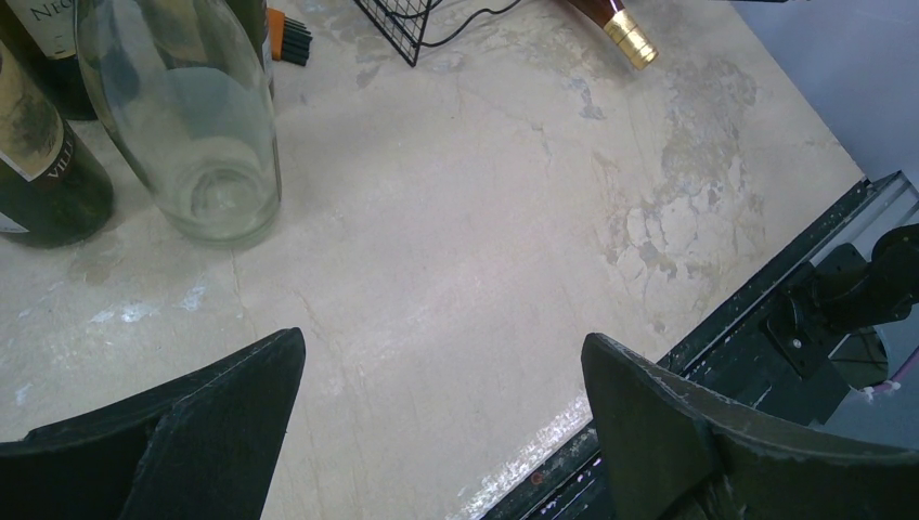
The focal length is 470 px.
Which side of the image, left or right, is farther from the white label @ (8,226)?
right

Would a gripper entering from the left border of the photo reach the white label @ (8,226) sooner than one entering from the right border?
yes

If the robot was trying to centre the bottle @ (55,184), did its aim overshoot to the right?
yes

